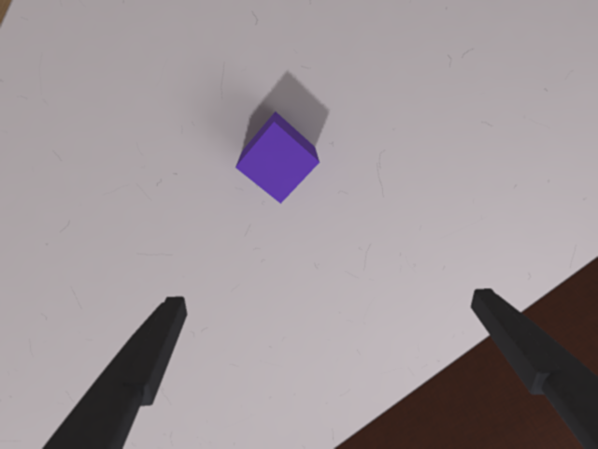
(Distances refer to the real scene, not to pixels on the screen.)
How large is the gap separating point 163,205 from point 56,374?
0.28 meters

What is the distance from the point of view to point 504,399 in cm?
55.6

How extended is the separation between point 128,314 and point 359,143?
1.043 feet

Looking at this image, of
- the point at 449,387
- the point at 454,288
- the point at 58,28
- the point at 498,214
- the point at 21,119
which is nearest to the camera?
the point at 58,28

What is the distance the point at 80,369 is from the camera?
454 millimetres

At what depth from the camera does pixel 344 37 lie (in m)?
0.30

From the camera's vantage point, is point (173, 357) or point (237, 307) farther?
point (173, 357)

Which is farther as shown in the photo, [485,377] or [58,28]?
[485,377]

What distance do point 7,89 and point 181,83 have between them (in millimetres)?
146

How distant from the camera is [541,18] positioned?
0.983 ft

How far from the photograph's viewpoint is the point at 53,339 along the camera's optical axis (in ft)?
1.42

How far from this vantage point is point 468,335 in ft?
1.48

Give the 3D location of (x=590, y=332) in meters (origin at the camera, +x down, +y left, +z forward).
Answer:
(0.153, -0.412, 0.519)

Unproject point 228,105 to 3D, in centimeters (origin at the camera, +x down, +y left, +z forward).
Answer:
(-10.4, 6.2, 32.1)

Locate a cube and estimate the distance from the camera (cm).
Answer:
(277, 158), 29.4 cm

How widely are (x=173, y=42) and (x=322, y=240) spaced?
0.23m

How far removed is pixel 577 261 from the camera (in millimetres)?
409

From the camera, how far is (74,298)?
16.03 inches
